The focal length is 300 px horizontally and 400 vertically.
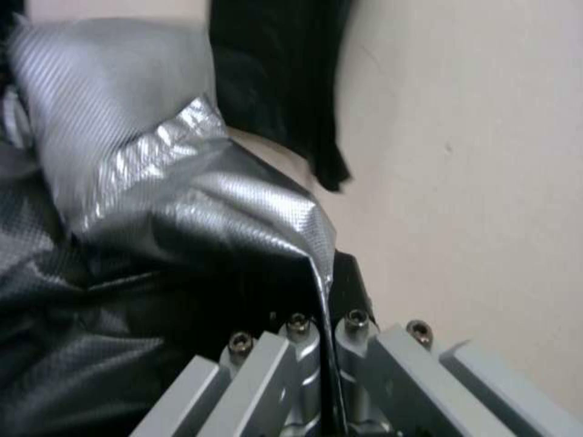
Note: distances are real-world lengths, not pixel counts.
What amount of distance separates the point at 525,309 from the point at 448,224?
110mm

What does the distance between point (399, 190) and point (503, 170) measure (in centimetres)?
10.7

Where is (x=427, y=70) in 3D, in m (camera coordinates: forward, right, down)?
(0.327, 0.150, -0.125)

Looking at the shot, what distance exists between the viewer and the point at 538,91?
0.962ft

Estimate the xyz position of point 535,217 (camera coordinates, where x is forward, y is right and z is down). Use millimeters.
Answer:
(315, 262, -3)

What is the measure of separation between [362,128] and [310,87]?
75 millimetres

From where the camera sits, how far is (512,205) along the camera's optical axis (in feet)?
1.054

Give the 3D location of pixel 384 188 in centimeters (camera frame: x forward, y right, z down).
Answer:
(37.2, 11.7, -3.1)

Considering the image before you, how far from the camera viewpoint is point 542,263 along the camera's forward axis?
0.321 meters

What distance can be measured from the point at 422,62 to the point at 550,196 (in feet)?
0.556

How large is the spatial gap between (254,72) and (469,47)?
24.6cm

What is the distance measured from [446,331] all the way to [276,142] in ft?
0.941

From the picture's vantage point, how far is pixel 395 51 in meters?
0.334

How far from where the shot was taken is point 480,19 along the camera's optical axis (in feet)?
0.981

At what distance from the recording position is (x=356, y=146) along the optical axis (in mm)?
375

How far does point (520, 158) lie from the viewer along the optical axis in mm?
310

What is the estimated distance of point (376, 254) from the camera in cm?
39.4

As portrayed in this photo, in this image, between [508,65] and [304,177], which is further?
[304,177]

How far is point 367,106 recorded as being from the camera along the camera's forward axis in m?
0.359
